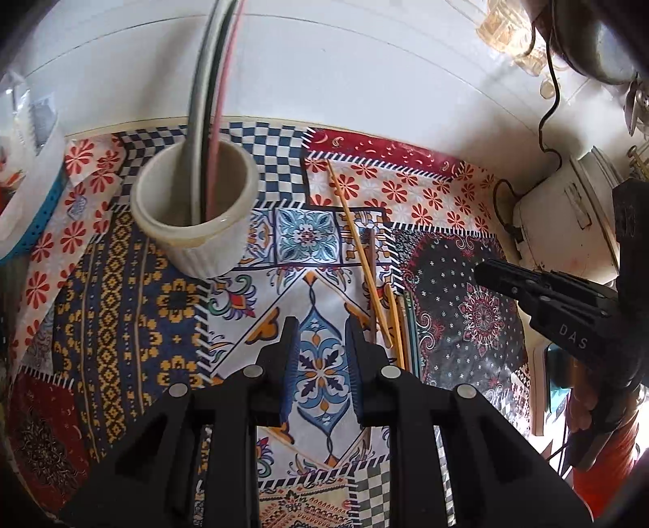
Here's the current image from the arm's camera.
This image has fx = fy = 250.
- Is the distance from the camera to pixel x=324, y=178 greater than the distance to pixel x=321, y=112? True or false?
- true
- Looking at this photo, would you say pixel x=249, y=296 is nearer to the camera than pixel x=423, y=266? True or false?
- true
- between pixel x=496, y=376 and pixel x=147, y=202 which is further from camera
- pixel x=496, y=376
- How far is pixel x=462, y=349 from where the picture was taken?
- 26.3 cm
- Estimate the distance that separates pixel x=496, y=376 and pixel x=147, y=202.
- 43.5 cm
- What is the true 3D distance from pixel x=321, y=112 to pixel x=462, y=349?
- 33.4 cm
